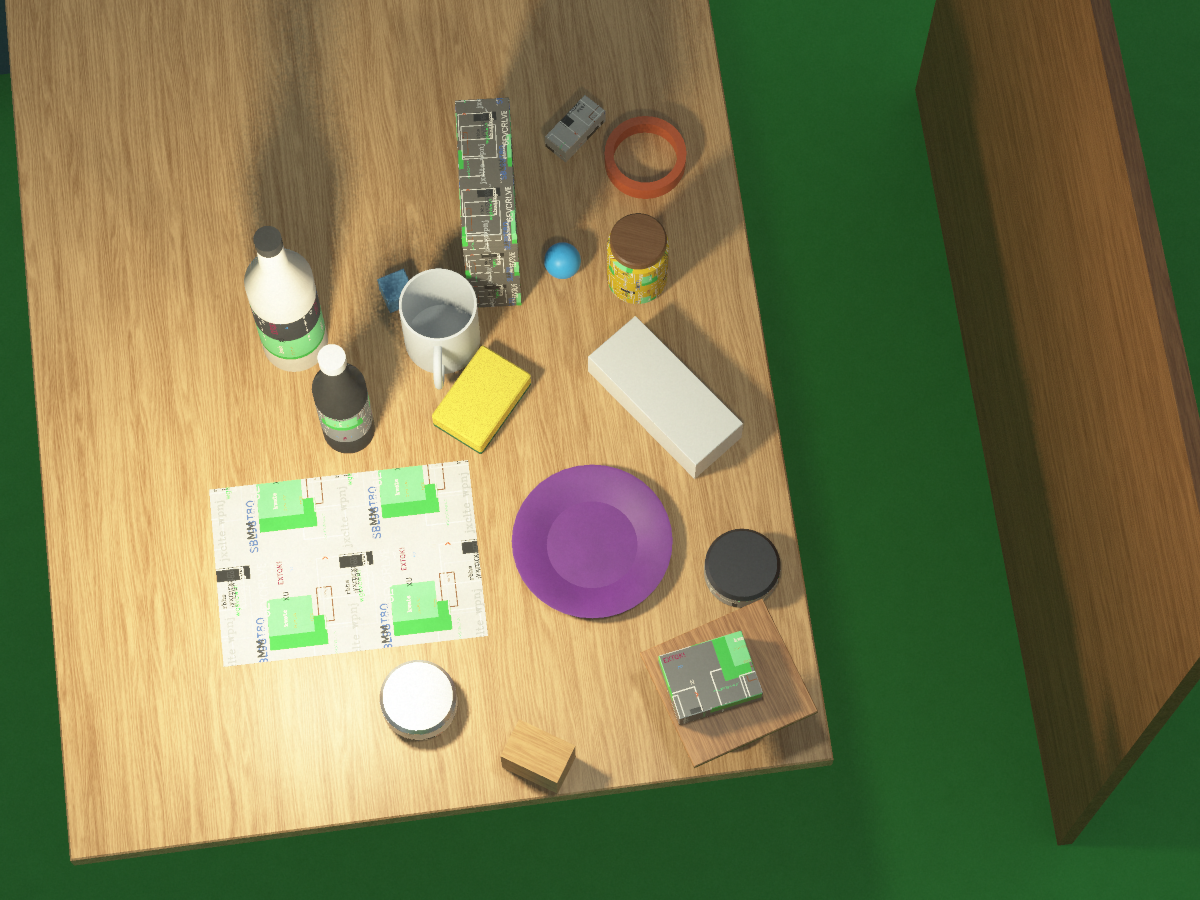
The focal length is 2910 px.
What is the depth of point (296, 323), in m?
3.229
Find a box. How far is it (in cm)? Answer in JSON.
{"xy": [710, 677], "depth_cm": 309.3}
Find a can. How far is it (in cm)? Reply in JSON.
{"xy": [741, 567], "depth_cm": 324.9}
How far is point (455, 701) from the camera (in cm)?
320.2
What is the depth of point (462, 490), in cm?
331.5
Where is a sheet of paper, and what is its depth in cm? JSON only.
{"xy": [347, 563], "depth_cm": 328.6}
